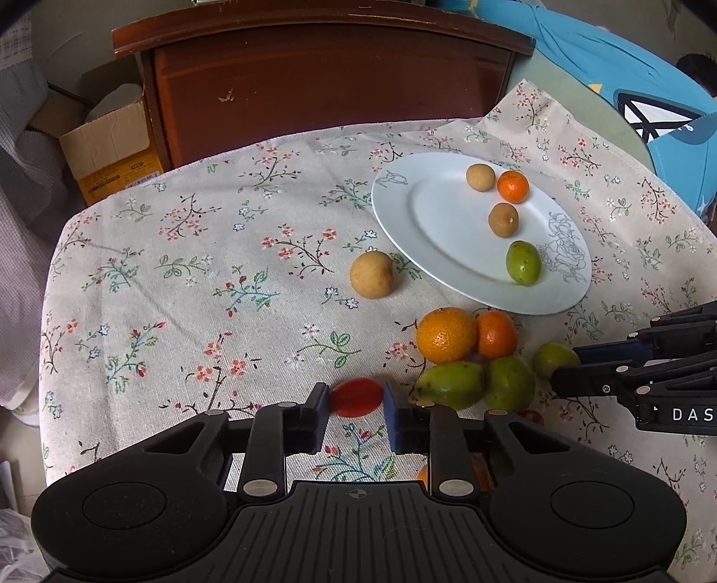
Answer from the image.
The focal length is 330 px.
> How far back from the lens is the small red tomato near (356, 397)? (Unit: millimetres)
It's roughly 159 millimeters from the lens.
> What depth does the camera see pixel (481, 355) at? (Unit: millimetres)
Estimated at 183 millimeters.
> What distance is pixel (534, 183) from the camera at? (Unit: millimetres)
334 millimeters, roughly.
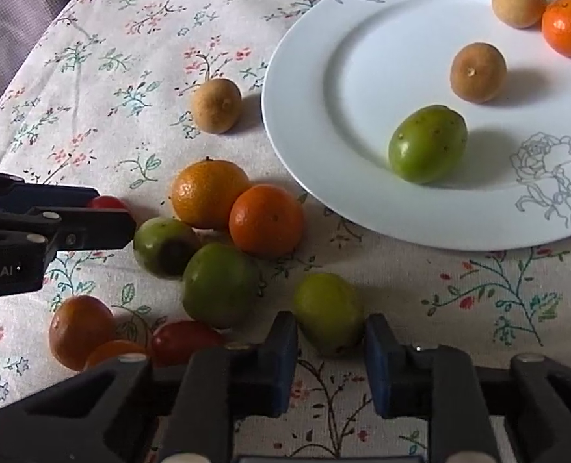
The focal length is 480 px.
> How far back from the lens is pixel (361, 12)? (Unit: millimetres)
It's roughly 259 millimeters from the lens.
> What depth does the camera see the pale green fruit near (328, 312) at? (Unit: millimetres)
Estimated at 146 millimeters.
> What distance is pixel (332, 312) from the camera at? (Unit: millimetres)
146 millimeters, roughly.
